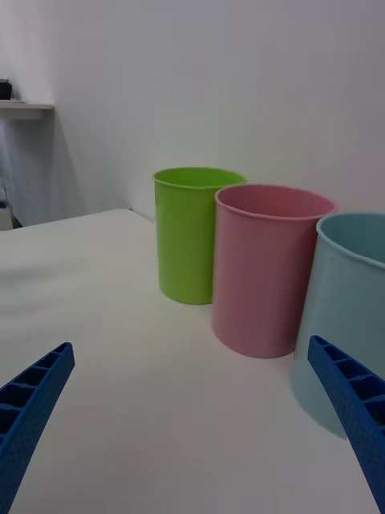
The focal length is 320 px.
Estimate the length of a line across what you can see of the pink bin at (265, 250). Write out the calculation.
True span ≈ 26.5 cm
Edge pixels: (270, 356), (276, 186)
Span in pixels = √((276 − 270)² + (356 − 186)²) = 170 px
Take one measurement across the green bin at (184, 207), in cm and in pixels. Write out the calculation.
True span ≈ 26.8 cm
Edge pixels: (199, 168), (199, 303)
Span in pixels = 303 − 168 = 135 px
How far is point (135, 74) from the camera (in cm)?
84.8
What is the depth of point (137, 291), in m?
0.630
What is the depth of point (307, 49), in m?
0.468
